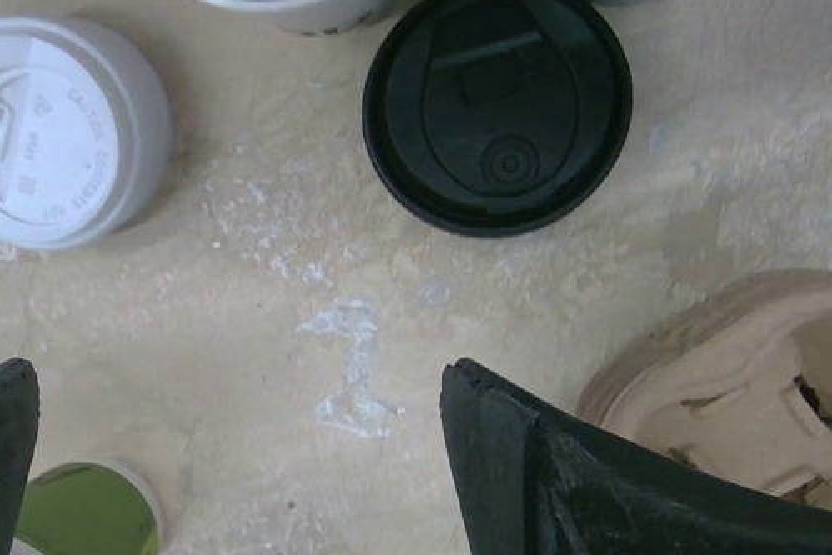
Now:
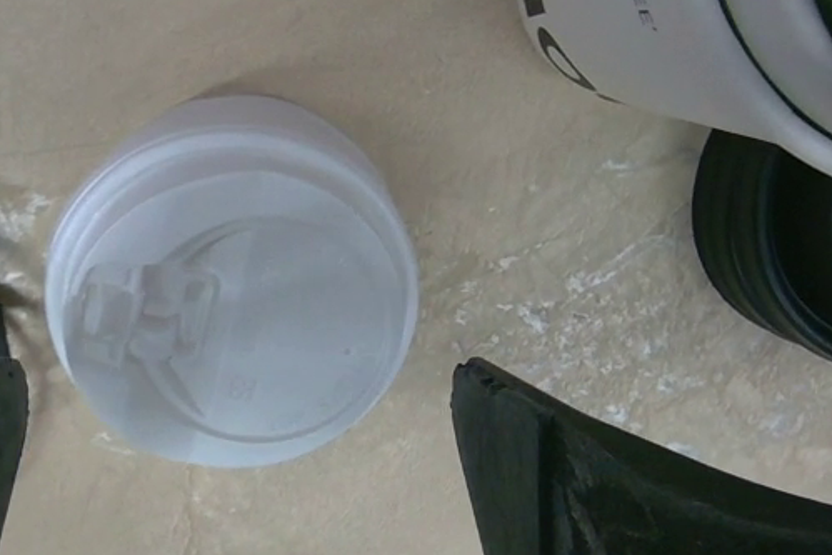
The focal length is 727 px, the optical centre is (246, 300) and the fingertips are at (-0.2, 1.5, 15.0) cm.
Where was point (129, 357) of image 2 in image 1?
out of view
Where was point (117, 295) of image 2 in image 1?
out of view
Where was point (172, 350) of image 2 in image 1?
out of view
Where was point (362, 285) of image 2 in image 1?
[95, 121]
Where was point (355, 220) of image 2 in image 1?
[90, 77]
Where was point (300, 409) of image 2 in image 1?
[63, 204]
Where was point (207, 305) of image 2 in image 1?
[6, 126]
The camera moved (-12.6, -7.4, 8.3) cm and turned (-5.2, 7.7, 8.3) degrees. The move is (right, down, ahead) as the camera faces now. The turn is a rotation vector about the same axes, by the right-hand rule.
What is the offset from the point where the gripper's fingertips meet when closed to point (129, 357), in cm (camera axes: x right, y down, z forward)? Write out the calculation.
Match in image 1: out of view, so can't triangulate
Depth ≈ 16.6 cm
Right of the camera = (x - centre x) · depth / focal length = (129 - 246) · 16.6 / 727 = -2.7 cm
Down from the camera = (y - centre y) · depth / focal length = (357 - 300) · 16.6 / 727 = 1.3 cm
Offset = (right, down, depth) - fingertips = (-2.7, 1.3, 16.6) - (-0.2, 1.5, 15.0) = (-2.5, -0.2, 1.6) cm
Between the fingers? maybe
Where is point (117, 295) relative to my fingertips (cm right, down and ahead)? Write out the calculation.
Match in image 1: out of view, so can't triangulate
Depth ≈ 15.9 cm
Right of the camera = (x - centre x) · depth / focal length = (117 - 246) · 15.9 / 727 = -2.8 cm
Down from the camera = (y - centre y) · depth / focal length = (295 - 300) · 15.9 / 727 = -0.1 cm
Offset = (right, down, depth) - fingertips = (-2.8, -0.1, 15.9) - (-0.2, 1.5, 15.0) = (-2.6, -1.6, 0.9) cm
Between the fingers? no
